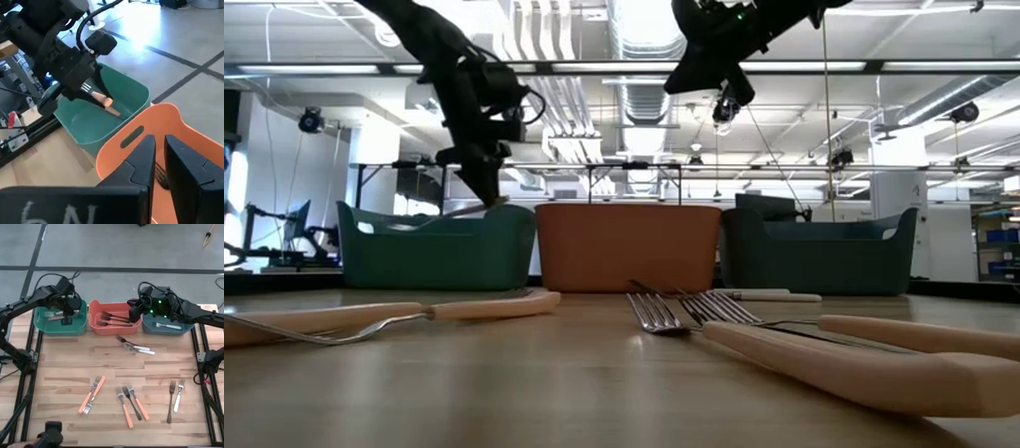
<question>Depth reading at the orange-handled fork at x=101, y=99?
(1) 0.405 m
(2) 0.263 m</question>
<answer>1</answer>
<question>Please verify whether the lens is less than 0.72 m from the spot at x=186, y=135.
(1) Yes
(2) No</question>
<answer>1</answer>
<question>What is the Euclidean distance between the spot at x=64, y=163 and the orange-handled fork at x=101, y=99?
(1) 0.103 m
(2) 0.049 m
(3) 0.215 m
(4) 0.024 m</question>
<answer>3</answer>
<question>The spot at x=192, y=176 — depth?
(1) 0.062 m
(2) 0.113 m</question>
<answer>1</answer>
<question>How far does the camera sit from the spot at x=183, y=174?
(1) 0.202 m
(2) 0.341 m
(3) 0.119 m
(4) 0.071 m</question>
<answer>4</answer>
